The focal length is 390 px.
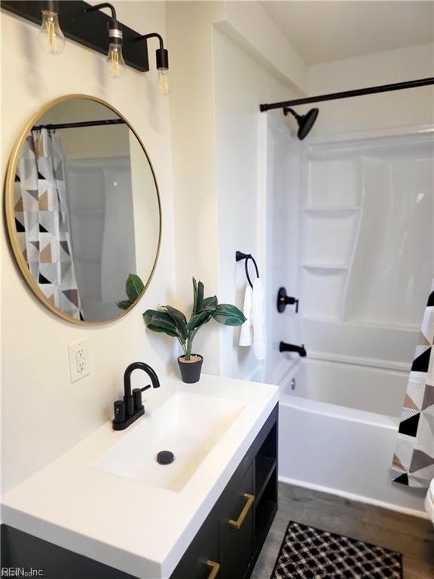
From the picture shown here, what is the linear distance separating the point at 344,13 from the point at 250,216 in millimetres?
1080

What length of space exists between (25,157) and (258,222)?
50.3 inches

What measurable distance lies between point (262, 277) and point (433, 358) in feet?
2.97

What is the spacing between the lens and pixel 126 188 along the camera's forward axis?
1.43m

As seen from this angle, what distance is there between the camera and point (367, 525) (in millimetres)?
1912

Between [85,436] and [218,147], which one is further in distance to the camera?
[218,147]

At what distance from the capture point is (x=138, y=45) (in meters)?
1.42

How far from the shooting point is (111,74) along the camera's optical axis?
3.81 feet

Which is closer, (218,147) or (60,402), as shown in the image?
(60,402)

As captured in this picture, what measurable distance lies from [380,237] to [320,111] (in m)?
0.96

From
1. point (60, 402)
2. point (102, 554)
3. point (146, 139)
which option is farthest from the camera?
point (146, 139)

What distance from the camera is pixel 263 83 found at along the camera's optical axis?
204cm

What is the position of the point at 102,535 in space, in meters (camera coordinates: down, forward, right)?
(0.56, 0.90, -0.26)

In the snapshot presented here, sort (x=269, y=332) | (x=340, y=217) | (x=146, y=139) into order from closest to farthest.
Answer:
(x=146, y=139) → (x=269, y=332) → (x=340, y=217)

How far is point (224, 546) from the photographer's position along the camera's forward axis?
1182 mm

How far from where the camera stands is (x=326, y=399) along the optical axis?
111 inches

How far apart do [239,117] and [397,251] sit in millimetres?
1493

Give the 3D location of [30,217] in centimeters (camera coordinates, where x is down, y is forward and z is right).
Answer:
(-19, 106, -50)

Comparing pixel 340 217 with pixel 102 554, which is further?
pixel 340 217

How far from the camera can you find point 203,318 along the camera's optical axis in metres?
1.61

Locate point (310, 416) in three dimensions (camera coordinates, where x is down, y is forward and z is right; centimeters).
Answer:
(68, 209, 50)

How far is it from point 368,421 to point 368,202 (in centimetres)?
146

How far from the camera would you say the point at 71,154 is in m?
1.18
